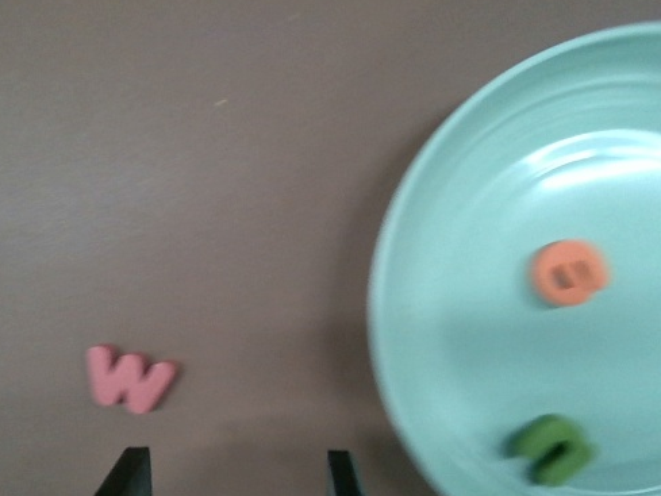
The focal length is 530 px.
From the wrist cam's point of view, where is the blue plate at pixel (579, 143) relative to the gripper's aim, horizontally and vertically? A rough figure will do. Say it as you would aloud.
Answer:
Right: one hundred twenty-nine millimetres / up: one hundred ten millimetres.
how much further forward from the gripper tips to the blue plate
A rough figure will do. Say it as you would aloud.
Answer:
Forty-nine millimetres.
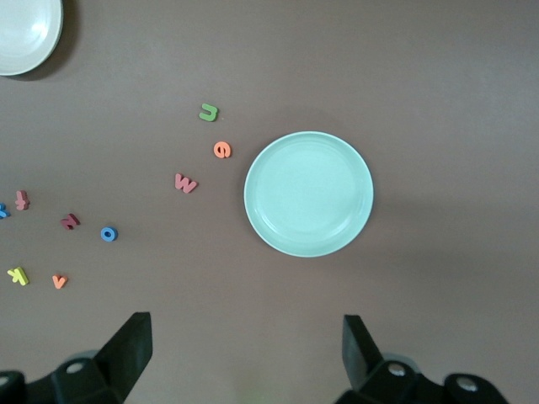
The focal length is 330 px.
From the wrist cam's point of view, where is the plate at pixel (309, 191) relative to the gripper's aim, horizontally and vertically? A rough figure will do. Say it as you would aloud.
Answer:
Right: seventy-four millimetres / up: thirty-seven millimetres.
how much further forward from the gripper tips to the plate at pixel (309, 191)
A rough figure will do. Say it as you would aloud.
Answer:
Three hundred sixty-three millimetres.
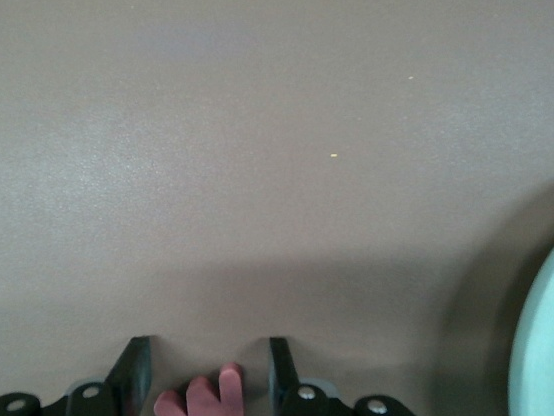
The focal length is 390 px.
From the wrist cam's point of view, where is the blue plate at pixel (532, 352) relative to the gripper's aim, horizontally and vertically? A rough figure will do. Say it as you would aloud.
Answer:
Right: one hundred nine millimetres / up: nineteen millimetres.
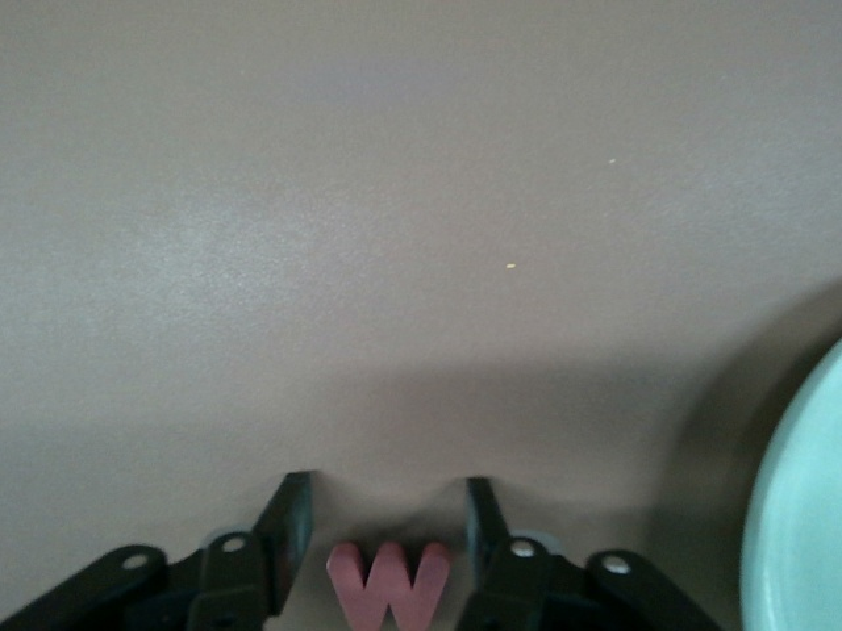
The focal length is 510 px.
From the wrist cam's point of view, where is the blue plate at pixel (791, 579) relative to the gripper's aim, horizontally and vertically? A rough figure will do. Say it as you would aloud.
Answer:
Right: one hundred fifteen millimetres / down: twelve millimetres.
